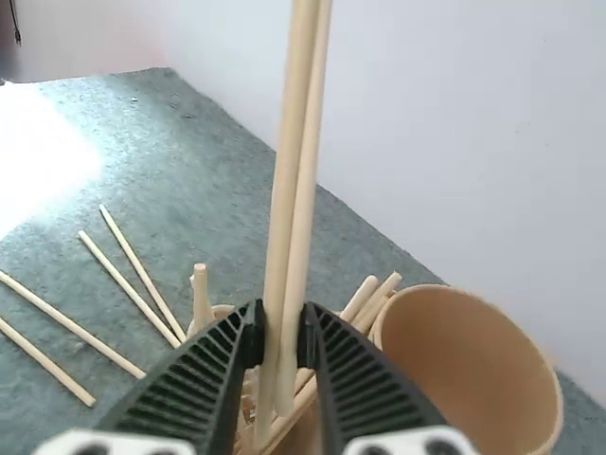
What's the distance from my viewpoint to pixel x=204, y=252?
41.1 centimetres from the camera.
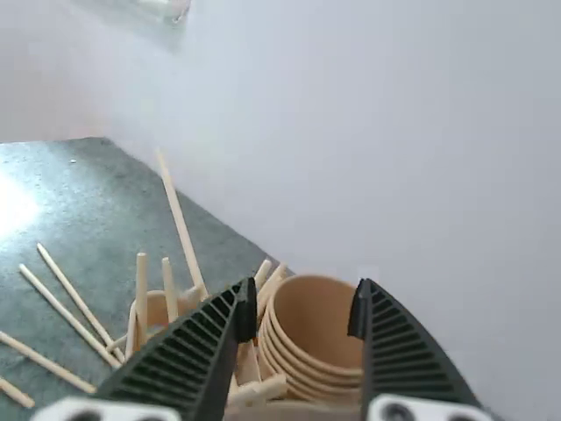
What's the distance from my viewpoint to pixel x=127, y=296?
42.0 centimetres from the camera.
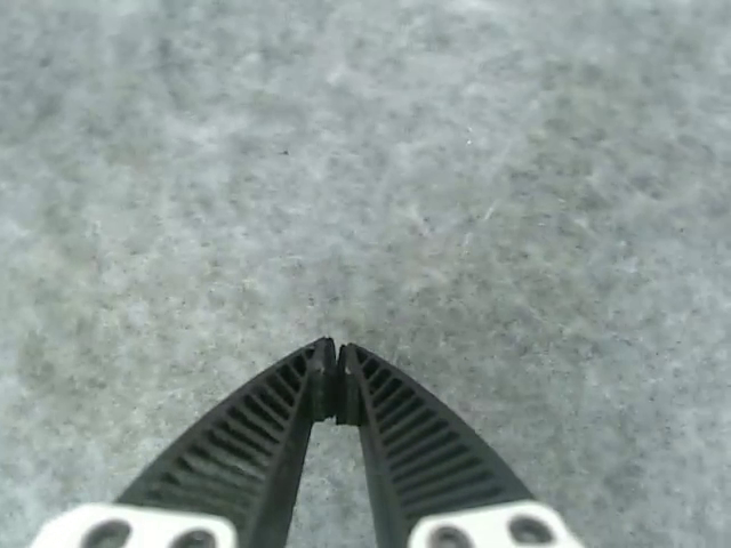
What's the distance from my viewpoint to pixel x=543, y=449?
16.8 centimetres from the camera.
